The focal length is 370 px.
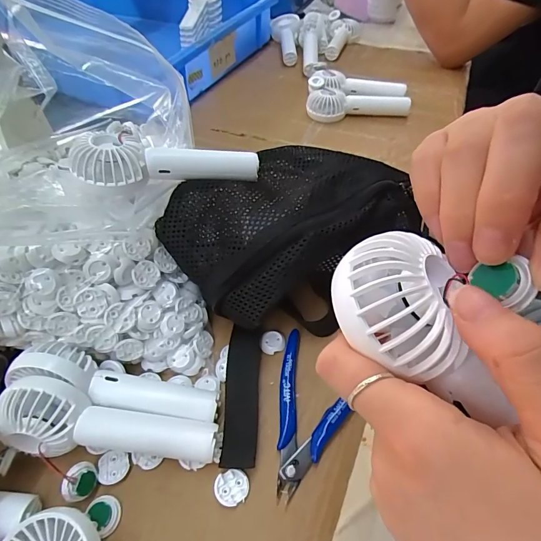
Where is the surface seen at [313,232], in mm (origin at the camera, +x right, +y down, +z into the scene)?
(31, -27, 264)

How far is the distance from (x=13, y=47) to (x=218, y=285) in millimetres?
272

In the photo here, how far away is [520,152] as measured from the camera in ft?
0.38

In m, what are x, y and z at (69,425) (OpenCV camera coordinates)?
(-0.128, 0.098, 0.237)

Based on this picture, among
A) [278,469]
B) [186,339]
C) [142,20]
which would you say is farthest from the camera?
[142,20]

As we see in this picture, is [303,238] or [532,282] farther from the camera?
[303,238]

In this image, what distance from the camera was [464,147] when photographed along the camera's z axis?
132mm

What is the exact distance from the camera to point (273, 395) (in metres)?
0.29

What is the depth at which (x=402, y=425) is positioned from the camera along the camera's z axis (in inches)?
4.42

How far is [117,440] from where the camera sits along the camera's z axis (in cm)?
24.3

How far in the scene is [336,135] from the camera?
1.700 feet

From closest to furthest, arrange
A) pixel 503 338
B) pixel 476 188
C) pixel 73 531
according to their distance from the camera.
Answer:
1. pixel 503 338
2. pixel 476 188
3. pixel 73 531

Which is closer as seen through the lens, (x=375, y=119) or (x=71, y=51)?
(x=71, y=51)

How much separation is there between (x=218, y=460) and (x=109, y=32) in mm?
326

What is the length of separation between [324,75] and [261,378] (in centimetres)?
46.6

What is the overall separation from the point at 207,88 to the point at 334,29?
0.987ft

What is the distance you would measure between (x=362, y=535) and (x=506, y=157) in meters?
0.23

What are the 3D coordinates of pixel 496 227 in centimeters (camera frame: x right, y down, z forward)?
(7.3, -1.4, 12.1)

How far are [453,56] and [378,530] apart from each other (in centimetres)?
68.0

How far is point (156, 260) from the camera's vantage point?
29.7 cm

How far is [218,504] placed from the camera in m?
0.24

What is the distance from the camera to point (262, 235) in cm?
26.5

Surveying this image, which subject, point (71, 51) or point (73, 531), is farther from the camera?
point (71, 51)
